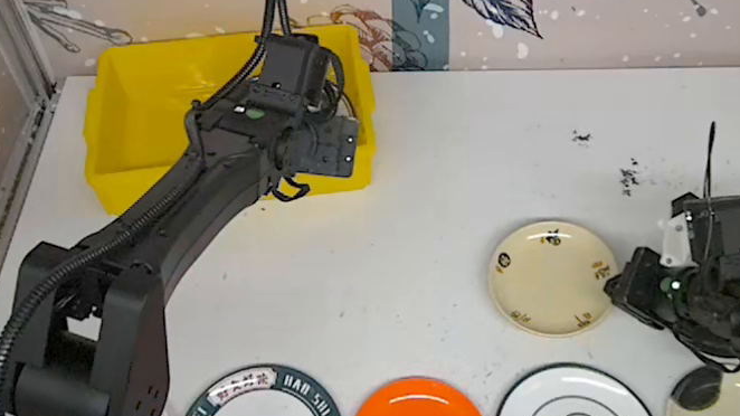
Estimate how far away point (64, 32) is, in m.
1.24
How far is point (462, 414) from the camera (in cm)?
88.6
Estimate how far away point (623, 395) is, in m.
0.90
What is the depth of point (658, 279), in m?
0.84
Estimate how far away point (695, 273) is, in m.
0.81
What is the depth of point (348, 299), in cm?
100.3
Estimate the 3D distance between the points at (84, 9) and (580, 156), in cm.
75.7
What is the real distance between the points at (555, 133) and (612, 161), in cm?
9.1
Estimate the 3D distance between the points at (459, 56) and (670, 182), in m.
0.36
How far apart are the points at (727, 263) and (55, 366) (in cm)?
57.2
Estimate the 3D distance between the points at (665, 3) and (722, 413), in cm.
59.4
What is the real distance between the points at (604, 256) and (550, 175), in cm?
18.7
